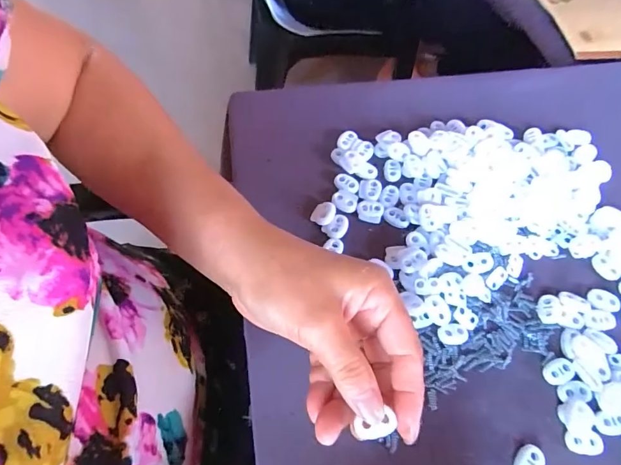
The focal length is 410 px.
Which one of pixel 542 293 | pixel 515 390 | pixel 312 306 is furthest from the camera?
pixel 542 293

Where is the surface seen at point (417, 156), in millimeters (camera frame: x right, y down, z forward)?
(95, -67, 362)

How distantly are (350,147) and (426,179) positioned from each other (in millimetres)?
73

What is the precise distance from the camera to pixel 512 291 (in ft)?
1.04

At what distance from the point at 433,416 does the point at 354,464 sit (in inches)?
2.39

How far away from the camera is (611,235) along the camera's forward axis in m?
0.34

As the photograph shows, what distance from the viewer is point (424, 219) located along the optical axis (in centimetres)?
33.5

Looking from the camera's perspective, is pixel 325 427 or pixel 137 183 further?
pixel 137 183

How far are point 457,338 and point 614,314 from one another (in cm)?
12.4

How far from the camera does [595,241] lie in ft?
1.10

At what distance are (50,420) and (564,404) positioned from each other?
0.30 meters

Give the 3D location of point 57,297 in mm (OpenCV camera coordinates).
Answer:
(-102, 26, 165)

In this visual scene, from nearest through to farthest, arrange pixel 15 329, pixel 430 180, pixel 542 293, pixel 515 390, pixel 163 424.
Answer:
pixel 15 329
pixel 163 424
pixel 515 390
pixel 542 293
pixel 430 180

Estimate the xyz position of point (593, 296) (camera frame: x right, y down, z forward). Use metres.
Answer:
(0.218, 0.050, 0.316)

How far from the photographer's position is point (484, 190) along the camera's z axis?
0.35m

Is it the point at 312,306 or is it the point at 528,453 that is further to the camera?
the point at 528,453

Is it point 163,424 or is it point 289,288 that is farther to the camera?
point 163,424

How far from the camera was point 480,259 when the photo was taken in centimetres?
31.9

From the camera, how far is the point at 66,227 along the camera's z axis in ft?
0.57

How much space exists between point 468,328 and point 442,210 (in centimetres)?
9.5

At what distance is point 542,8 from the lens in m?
0.53

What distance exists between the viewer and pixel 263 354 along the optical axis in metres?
0.28
